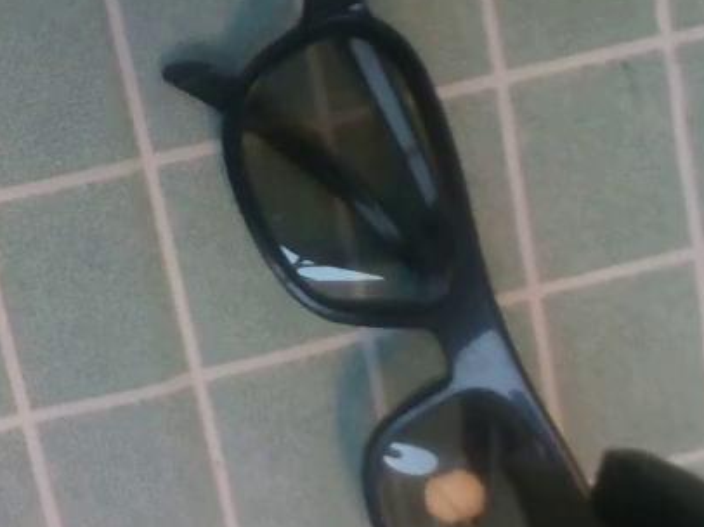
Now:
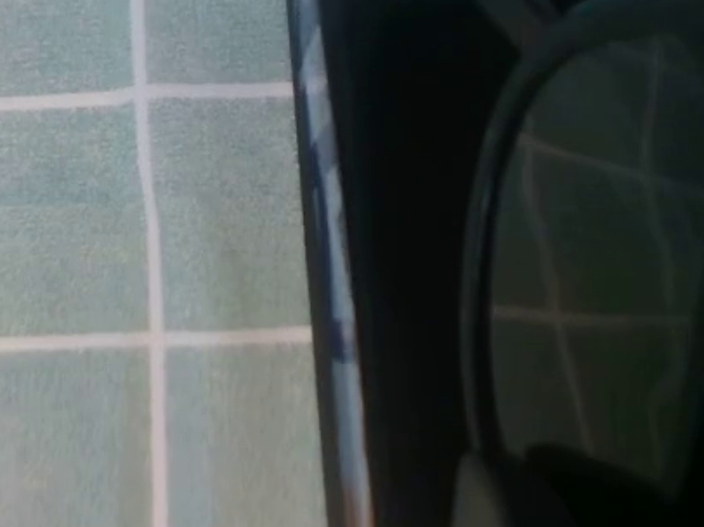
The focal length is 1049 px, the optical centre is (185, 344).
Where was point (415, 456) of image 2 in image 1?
out of view
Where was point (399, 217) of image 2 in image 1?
out of view
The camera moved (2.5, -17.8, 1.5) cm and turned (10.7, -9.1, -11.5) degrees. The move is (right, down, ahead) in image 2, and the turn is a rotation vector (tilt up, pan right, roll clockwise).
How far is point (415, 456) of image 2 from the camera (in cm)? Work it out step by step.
In image 1: out of view, so can't triangulate
Depth by eye ~ 21.1 cm
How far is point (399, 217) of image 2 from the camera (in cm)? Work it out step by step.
In image 1: out of view, so can't triangulate
Depth by eye ~ 21.5 cm
